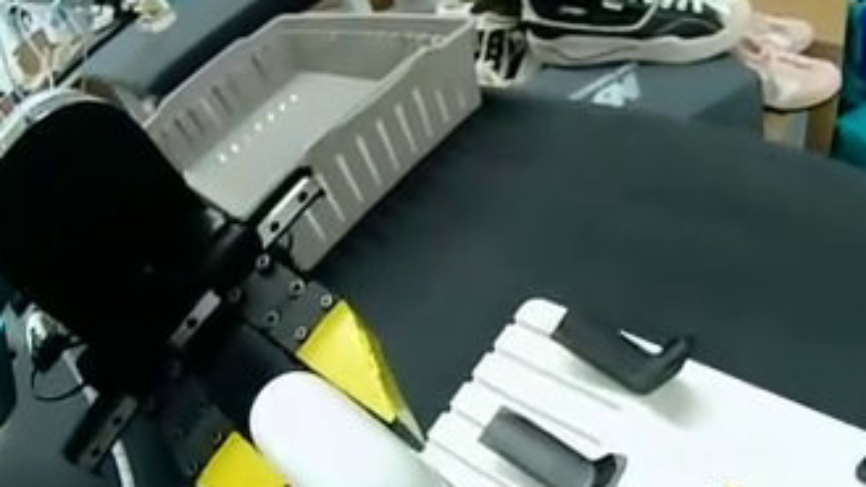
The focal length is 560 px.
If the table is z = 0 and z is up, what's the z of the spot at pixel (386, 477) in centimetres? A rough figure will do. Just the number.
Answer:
16
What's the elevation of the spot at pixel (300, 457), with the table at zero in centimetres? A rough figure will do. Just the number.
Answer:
16
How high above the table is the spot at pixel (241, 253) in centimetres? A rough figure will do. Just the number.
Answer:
16
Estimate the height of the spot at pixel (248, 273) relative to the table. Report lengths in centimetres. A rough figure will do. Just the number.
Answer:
15
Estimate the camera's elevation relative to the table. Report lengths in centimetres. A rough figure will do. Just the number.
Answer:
25
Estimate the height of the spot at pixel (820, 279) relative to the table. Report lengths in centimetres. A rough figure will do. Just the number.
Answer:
0
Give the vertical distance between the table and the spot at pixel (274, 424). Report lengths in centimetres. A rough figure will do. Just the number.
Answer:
17
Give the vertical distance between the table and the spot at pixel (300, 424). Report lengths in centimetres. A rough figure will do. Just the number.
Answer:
17
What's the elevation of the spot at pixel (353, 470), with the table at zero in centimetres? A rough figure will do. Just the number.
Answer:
16
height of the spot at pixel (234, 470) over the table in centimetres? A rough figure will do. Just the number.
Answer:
15
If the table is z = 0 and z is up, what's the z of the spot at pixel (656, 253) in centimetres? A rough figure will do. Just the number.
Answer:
0
